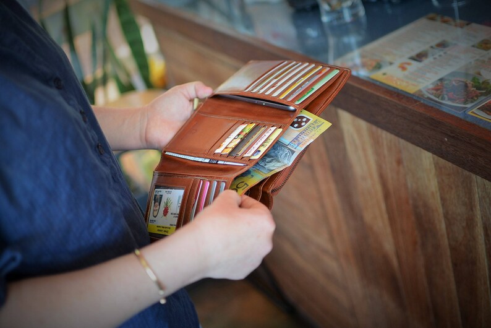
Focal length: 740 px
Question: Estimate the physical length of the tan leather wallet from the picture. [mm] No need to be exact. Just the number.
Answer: 283

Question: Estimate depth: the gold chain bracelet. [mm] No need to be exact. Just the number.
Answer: 699

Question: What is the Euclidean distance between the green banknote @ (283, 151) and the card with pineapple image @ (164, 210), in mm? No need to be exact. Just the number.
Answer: 156

